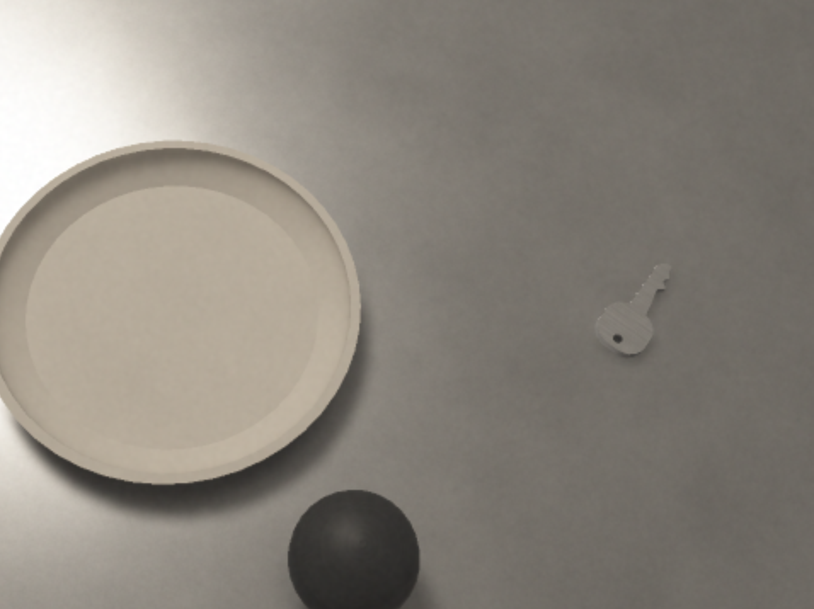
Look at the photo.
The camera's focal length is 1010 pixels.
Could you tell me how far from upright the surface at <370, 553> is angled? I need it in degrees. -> 80°
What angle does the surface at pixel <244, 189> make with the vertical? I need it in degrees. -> 59°
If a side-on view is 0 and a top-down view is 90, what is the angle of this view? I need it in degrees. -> 63°
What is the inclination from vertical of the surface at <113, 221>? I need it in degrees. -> 90°
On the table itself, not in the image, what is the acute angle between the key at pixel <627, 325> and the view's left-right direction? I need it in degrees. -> 54°
